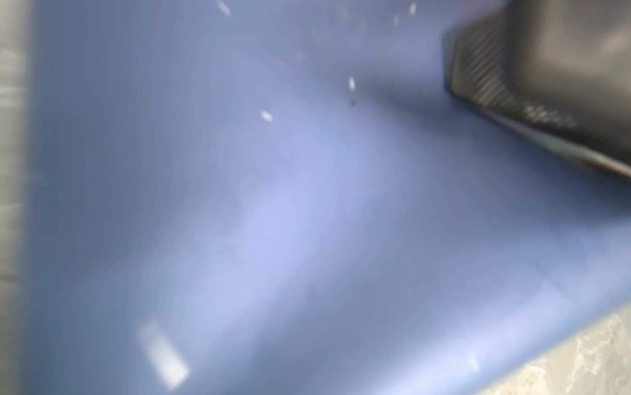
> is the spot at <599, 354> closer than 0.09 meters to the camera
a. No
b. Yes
a
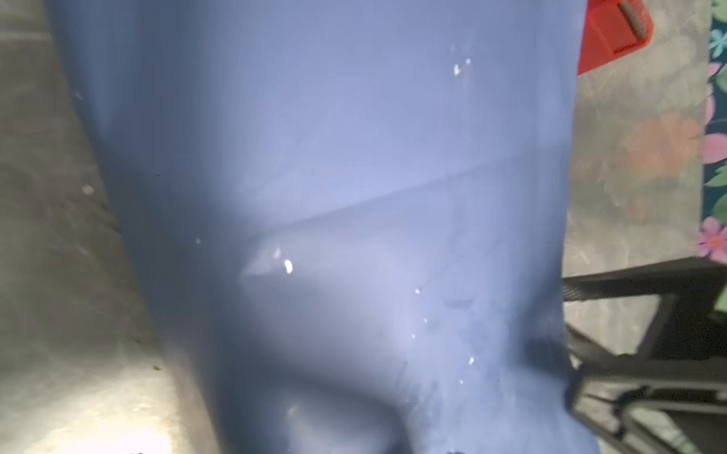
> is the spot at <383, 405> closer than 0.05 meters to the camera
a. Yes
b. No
b
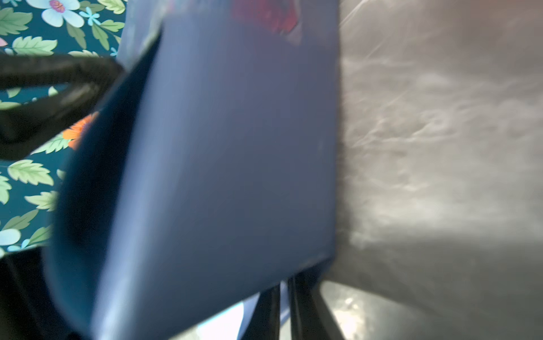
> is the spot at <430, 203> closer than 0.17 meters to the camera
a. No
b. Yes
b
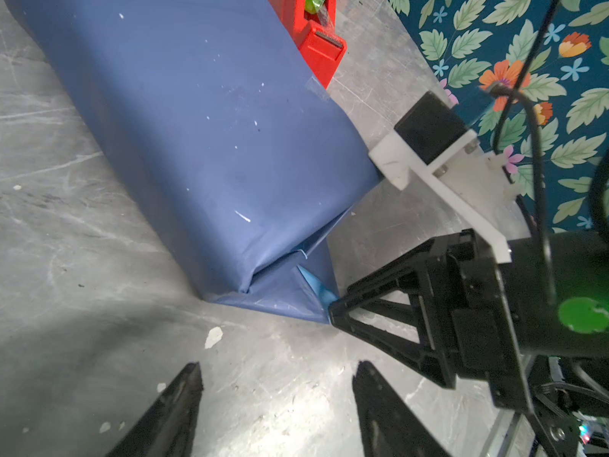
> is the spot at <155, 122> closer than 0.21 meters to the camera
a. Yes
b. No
a
